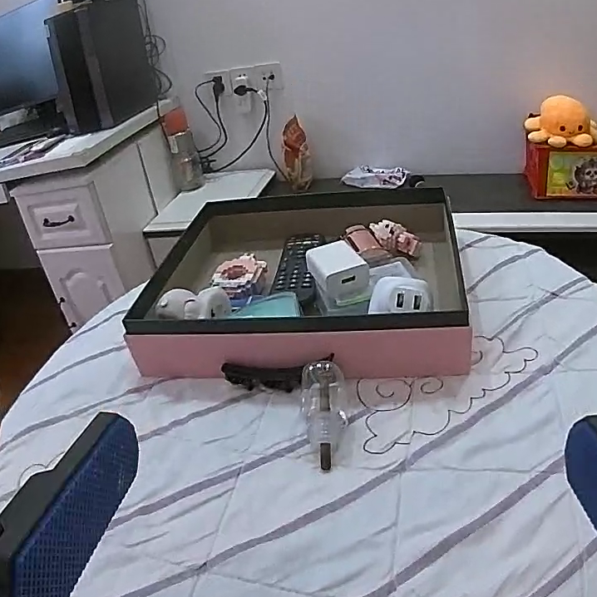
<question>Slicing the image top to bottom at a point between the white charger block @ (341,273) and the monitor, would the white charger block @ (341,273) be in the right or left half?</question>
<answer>right</answer>
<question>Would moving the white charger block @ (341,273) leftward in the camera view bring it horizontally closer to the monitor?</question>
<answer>yes</answer>
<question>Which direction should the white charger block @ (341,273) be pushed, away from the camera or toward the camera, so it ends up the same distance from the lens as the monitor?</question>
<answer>away from the camera</answer>
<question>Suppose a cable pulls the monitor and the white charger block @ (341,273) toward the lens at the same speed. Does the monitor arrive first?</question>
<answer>no</answer>
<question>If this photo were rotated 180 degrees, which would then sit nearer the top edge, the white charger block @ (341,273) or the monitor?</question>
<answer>the white charger block</answer>
